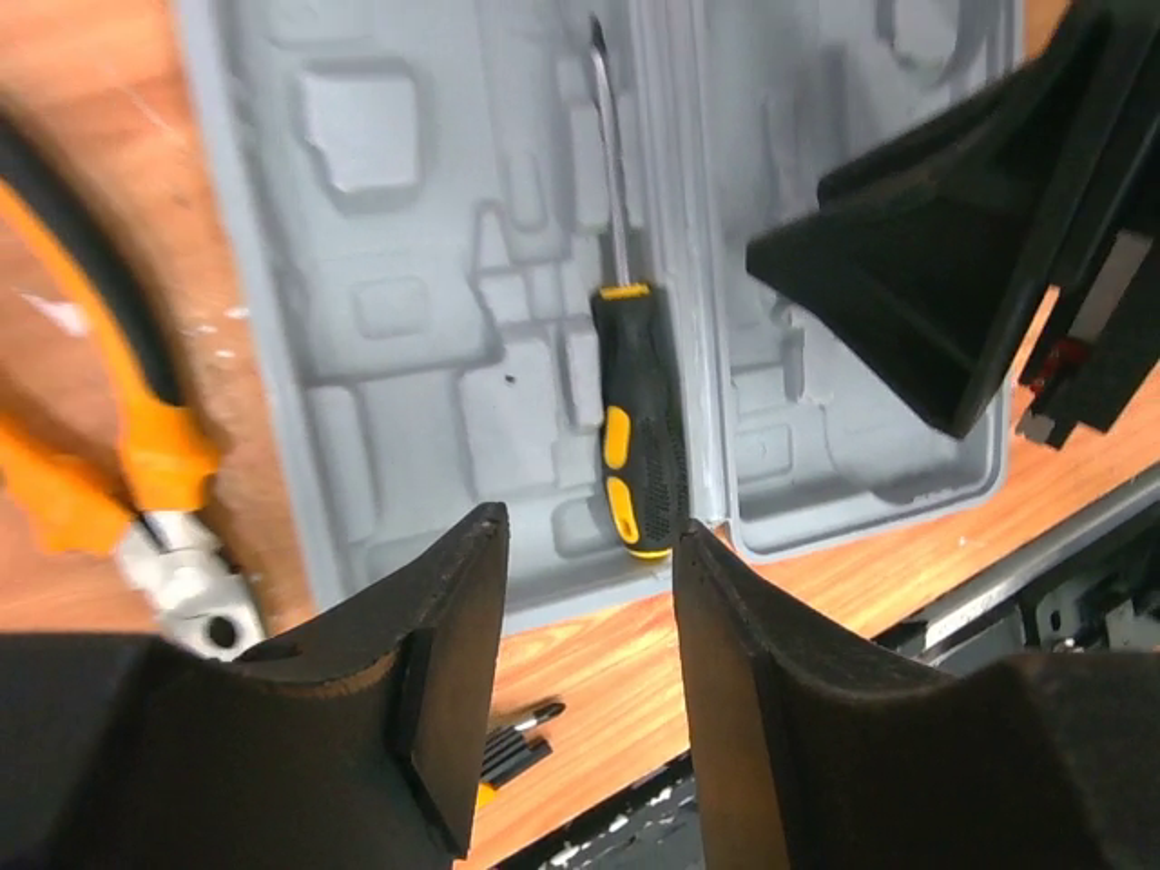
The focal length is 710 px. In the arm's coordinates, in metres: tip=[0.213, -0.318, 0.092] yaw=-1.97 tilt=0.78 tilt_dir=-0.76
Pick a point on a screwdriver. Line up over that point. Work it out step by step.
Screwdriver: at (642, 439)
Going straight down, the gripper lands at: (517, 469)
Gap right in the image ≈ 0.035 m
Gap up in the image ≈ 0.009 m
Image right, in the arm's axes = (cos(yaw), sin(yaw)) = (cos(-1.97), sin(-1.97)) = (-0.389, -0.921)
Image up, in the arm's axes = (-sin(yaw), cos(yaw)) = (0.921, -0.389)
Move = gap right × image right + gap up × image up = 0.035 × (-0.389, -0.921) + 0.009 × (0.921, -0.389) = (-0.005, -0.036) m
Goal = tip + move = (0.213, -0.318) + (-0.005, -0.036) = (0.208, -0.354) m
Distance to move = √((-0.005)² + (-0.036)²) = 0.036 m
Lined up to begin with (within 0.02 m)? 0.036 ≥ 0.02, so no
